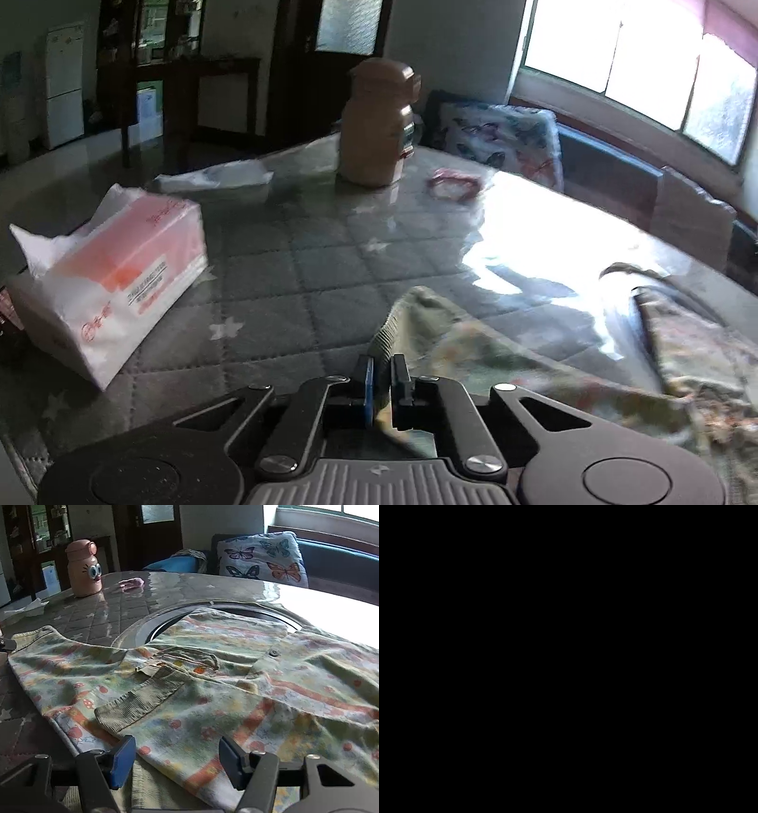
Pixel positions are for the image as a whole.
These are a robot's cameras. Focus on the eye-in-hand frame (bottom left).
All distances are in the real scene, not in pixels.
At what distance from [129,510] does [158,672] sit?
2.94 metres

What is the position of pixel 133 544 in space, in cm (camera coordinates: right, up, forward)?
(-63.7, 137.2, 272.8)

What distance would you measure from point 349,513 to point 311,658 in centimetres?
262.4

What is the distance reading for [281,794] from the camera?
0.450ft

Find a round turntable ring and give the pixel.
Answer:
[143,624]

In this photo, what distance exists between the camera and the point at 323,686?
240 mm

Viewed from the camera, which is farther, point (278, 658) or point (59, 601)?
point (59, 601)

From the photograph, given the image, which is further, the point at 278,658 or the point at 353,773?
the point at 278,658

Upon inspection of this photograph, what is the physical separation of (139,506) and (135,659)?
2.84m

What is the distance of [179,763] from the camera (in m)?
0.16

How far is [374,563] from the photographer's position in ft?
4.36

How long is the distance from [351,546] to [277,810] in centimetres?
235.1

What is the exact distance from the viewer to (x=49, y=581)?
13.310ft

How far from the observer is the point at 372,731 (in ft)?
0.54

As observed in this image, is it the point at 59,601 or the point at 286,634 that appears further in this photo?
the point at 59,601

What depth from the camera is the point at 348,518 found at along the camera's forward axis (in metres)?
1.79

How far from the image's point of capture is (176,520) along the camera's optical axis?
2.12 m

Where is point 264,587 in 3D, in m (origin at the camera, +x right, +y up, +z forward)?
(0.182, 0.176, 0.576)
